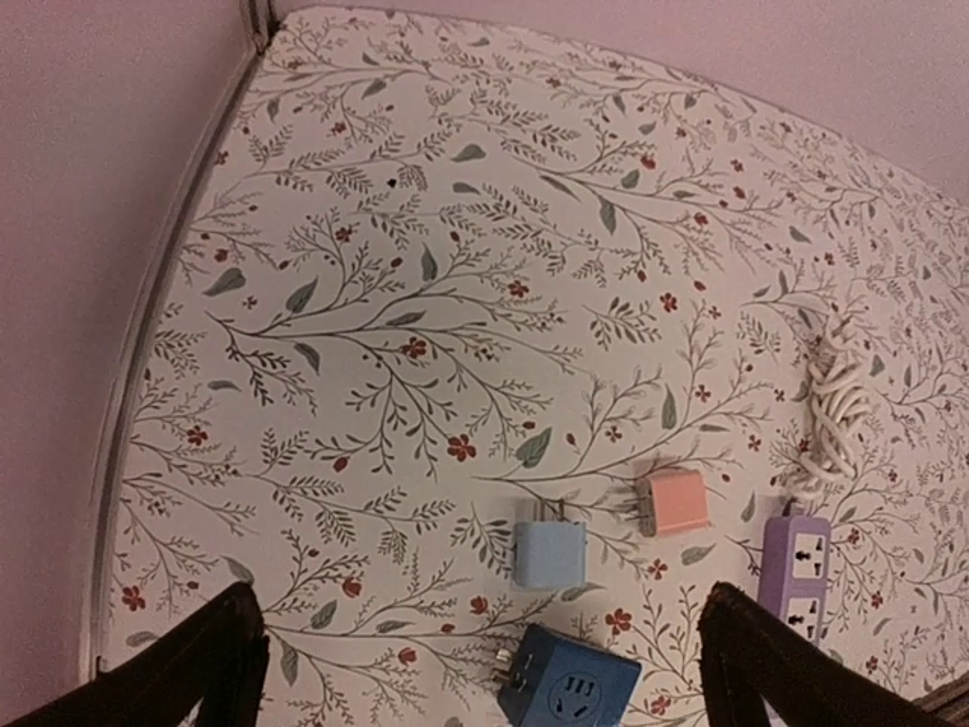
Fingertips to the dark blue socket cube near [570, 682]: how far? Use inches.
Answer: Roughly 8 in
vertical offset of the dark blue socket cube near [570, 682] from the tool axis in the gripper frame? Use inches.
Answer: Down 7 in
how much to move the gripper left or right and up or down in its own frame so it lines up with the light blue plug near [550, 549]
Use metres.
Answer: Right 0.04 m / down 0.15 m
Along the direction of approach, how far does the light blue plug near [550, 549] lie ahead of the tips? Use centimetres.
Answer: Roughly 16 cm
